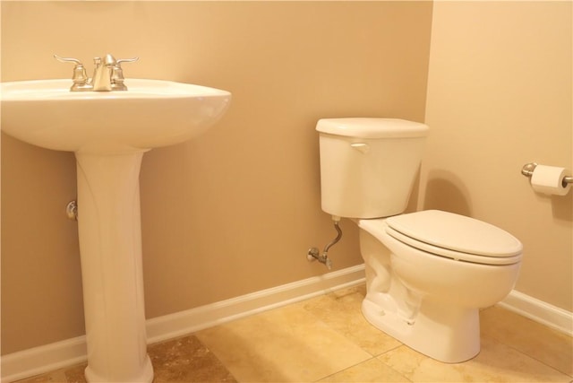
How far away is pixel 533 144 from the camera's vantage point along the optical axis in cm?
172

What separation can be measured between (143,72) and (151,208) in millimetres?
422

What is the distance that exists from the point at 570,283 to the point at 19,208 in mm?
1814

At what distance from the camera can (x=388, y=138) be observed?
1.63 m

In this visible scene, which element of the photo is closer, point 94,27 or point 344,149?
point 94,27

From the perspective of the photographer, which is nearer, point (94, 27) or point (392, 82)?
point (94, 27)

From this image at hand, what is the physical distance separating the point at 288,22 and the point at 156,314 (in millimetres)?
1096

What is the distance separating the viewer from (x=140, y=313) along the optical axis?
4.35ft

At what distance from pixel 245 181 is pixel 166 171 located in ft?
0.97

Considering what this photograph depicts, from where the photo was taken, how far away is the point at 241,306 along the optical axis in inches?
68.9

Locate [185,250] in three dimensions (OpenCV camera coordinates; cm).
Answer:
(-34, 20, 160)

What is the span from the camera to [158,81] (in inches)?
53.6

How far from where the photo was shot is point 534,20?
168 cm

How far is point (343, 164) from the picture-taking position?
5.42 ft

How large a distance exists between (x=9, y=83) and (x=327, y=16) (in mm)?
1081

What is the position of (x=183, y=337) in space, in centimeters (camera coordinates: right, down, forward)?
(-35, 50, 162)

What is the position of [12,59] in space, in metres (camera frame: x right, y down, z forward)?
(-0.71, -0.34, 1.22)

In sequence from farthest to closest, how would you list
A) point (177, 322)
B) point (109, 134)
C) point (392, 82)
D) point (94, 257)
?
1. point (392, 82)
2. point (177, 322)
3. point (94, 257)
4. point (109, 134)

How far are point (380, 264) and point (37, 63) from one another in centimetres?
128

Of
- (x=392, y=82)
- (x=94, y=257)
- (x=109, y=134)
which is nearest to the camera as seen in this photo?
(x=109, y=134)

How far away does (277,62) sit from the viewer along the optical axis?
5.41ft

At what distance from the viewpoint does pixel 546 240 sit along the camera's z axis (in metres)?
1.72

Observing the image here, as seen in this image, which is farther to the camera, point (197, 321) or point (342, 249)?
point (342, 249)
